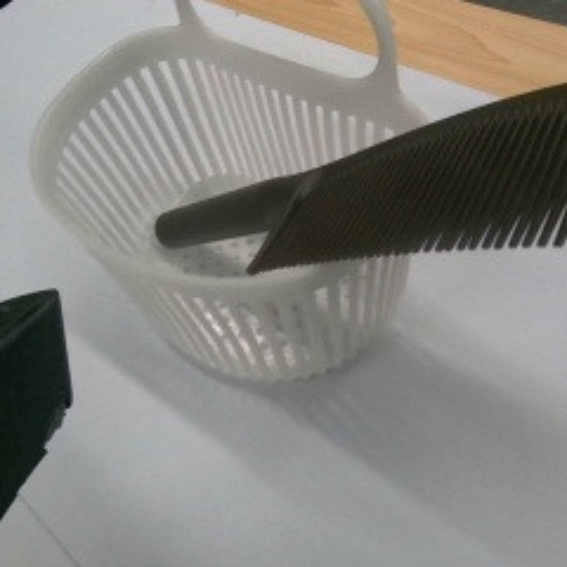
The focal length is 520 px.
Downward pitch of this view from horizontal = 59 deg
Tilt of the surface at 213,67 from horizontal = 89 deg
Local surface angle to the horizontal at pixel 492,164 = 33 deg
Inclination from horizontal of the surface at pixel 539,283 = 0 deg
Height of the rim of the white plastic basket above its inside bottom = 3.6 in
